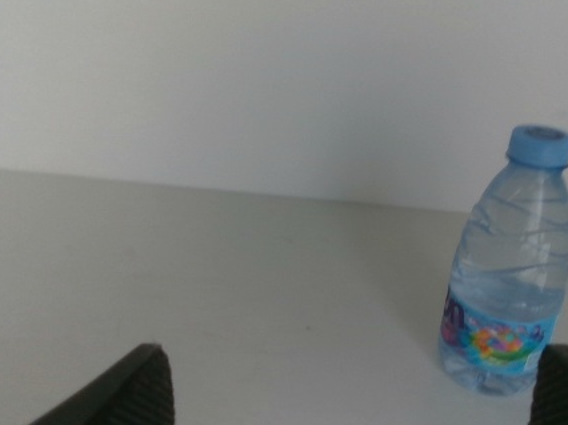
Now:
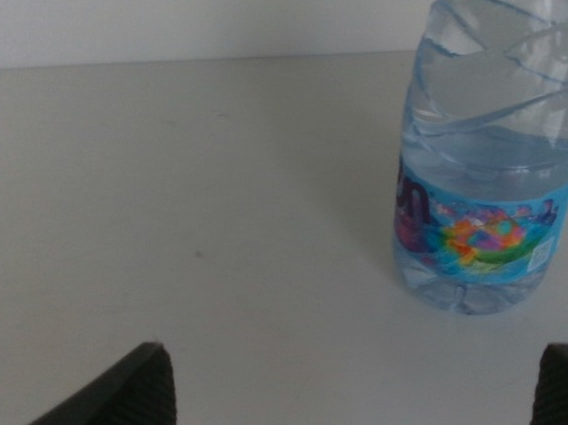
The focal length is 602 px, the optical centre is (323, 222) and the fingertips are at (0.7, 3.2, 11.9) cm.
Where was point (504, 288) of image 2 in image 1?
[509, 381]
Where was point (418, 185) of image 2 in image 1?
[458, 304]
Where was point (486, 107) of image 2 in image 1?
[503, 265]
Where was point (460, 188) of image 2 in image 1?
[484, 309]
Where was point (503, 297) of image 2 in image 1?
[508, 386]
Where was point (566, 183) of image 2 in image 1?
[549, 316]
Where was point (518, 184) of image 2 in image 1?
[519, 312]
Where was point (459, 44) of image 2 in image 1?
[489, 226]
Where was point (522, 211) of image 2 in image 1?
[520, 329]
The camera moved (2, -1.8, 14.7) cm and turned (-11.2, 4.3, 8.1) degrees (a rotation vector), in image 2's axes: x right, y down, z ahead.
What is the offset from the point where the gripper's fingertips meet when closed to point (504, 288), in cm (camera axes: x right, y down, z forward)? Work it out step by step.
Match in image 1: (509, 381)
Lens distortion: small
With the camera's turn undone = (509, 381) rotated by (11.2, -4.3, -8.1) degrees = (468, 235)
Shift in y = 235 - 288 = -53 px
Pixels from centre = 235 - 222 = 13 px
Depth = (focal length × move down - pixels from centre × move ahead) / shift = (602 × (-1.8) - 13 × 14.7) / (-53) = (-1083.6 - 191.1) / (-53) = -1274.7 / (-53) = 24.1 cm
Right of the camera = (x - centre x) × depth / focal length = (504 - 323) × 24.1 / 602 = 7.2 cm
Down from the camera = (y - centre y) × depth / focal length = (288 - 222) × 24.1 / 602 = 2.6 cm
Offset = (right, down, depth) - fingertips = (7.2, 2.6, 24.1) - (0.7, 3.2, 11.9) = (6.5, -0.6, 12.2) cm
Would closing now pinch that exact spot? no
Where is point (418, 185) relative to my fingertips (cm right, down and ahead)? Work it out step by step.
Match in image 1: (458, 304)
Lens distortion: small, but the shift is too small to rely on once the turn is undone
Depth ≈ 22.1 cm
Right of the camera = (x - centre x) × depth / focal length = (418 - 323) × 22.1 / 602 = 3.5 cm
Down from the camera = (y - centre y) × depth / focal length = (185 - 222) × 22.1 / 602 = -1.4 cm
Offset = (right, down, depth) - fingertips = (3.5, -1.4, 22.1) - (0.7, 3.2, 11.9) = (2.8, -4.6, 10.2) cm
Would closing now pinch that exact spot? no
